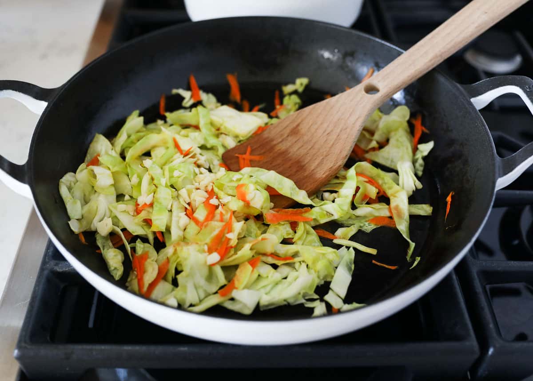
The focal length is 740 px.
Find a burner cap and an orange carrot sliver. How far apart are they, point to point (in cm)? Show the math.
Burner cap: pixel (494, 53), depth: about 61.6 cm
Orange carrot sliver: pixel (157, 277), depth: about 43.6 cm
Gap in the image plane: about 30.3 cm
Depth gap = 61.6 - 43.6 = 18.0 cm
Distance = sqrt(gap in the image plane^2 + depth gap^2) = sqrt(30.3^2 + 18.0^2) = 35.2 cm
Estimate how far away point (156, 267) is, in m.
0.440
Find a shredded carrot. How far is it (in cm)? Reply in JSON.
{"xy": [284, 218], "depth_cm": 46.6}
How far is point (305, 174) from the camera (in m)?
0.496
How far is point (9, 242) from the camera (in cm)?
48.7
